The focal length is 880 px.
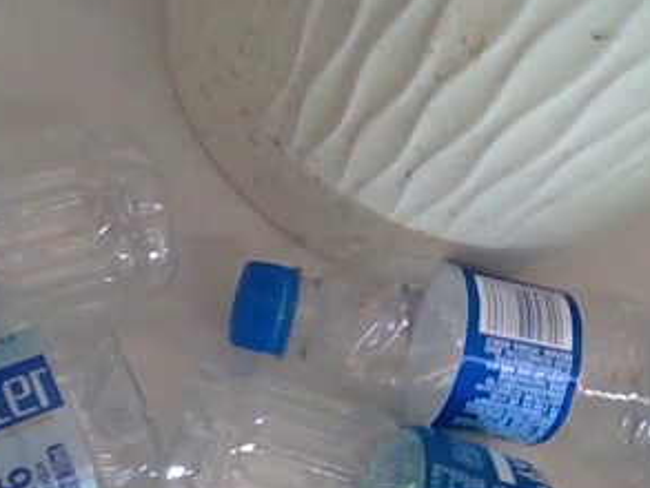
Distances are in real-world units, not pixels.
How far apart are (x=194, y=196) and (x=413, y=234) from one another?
87 millimetres

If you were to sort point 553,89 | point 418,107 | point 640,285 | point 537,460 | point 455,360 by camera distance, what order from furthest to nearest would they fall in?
point 640,285
point 537,460
point 455,360
point 418,107
point 553,89

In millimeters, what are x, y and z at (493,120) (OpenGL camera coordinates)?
(43, 32, -230)

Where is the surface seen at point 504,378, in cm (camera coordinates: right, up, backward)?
(5.7, -4.3, -28.0)

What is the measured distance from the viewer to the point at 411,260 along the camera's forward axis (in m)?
0.293

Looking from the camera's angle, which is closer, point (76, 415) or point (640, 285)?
point (76, 415)

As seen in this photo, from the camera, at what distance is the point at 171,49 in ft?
1.101

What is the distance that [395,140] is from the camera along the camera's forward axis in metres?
0.253

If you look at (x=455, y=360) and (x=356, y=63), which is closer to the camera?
(x=356, y=63)

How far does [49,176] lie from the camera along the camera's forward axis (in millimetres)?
281

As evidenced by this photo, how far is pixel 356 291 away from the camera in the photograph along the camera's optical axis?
287mm

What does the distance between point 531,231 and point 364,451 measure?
93mm

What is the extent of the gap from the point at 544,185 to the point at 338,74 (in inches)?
2.64

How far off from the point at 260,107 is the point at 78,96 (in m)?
0.088

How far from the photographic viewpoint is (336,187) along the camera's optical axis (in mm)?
290

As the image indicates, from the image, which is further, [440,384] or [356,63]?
[440,384]

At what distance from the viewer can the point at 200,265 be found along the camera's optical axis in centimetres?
32.0

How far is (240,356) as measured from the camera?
1.000ft

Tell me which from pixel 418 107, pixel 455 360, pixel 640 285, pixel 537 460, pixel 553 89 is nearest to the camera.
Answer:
pixel 553 89

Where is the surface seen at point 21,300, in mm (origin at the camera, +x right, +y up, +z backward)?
(-93, -17, -261)

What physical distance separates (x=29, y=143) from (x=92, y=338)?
96 mm

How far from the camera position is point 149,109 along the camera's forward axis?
340 mm
